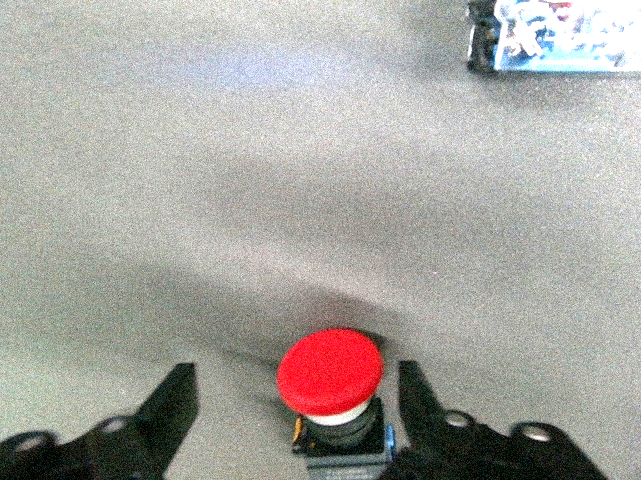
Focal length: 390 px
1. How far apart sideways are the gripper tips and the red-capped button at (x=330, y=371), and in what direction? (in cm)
right: 1.3 centimeters
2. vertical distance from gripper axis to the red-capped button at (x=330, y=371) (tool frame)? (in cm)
up: 2.0 centimeters
